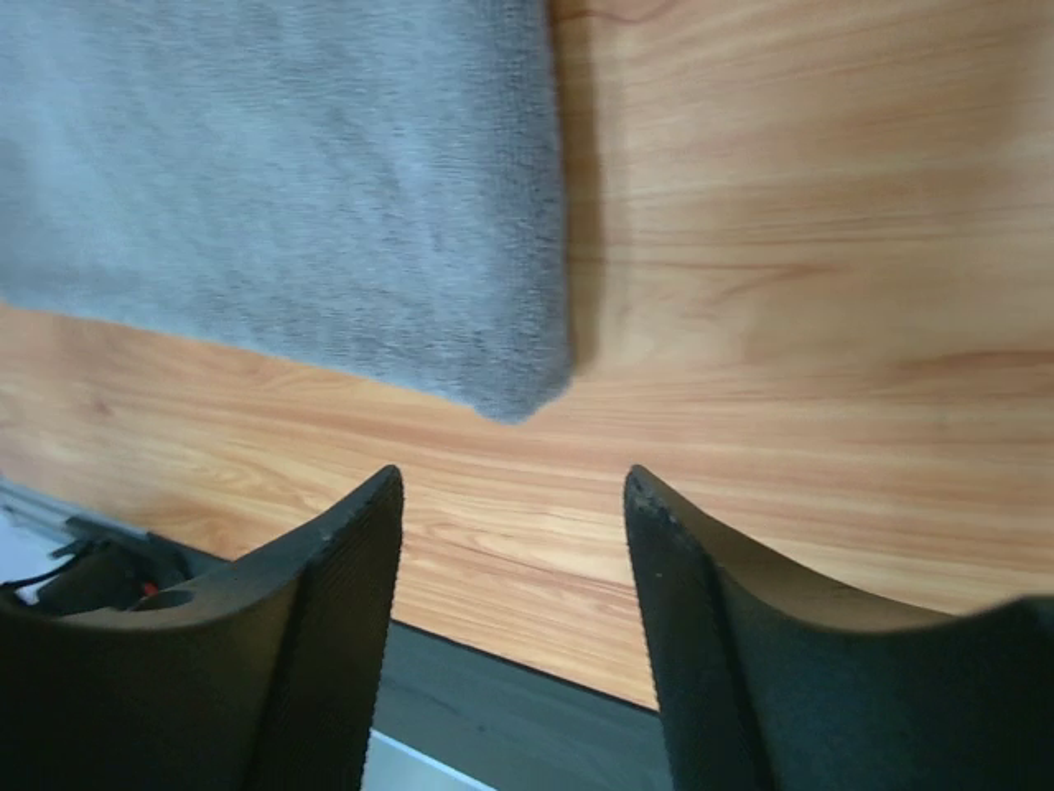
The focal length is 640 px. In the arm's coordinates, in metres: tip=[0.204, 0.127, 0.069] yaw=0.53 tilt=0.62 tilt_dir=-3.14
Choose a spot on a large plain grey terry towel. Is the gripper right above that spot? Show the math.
Large plain grey terry towel: at (320, 182)
Where the gripper would land: (617, 373)
Gap right in the image ≈ -0.090 m
Gap up in the image ≈ 0.049 m
Image right, in the arm's axes = (cos(yaw), sin(yaw)) = (cos(0.53), sin(0.53)) = (0.863, 0.506)
Image up, in the arm's axes = (-sin(yaw), cos(yaw)) = (-0.506, 0.863)
Move = gap right × image right + gap up × image up = -0.090 × (0.863, 0.506) + 0.049 × (-0.506, 0.863) = (-0.102, -0.003) m
New position = tip + move = (0.204, 0.127) + (-0.102, -0.003) = (0.102, 0.124) m
Distance to move = √((-0.102)² + (-0.003)²) = 0.102 m
Lined up (within 0.02 m)? 0.102 ≥ 0.02, so no
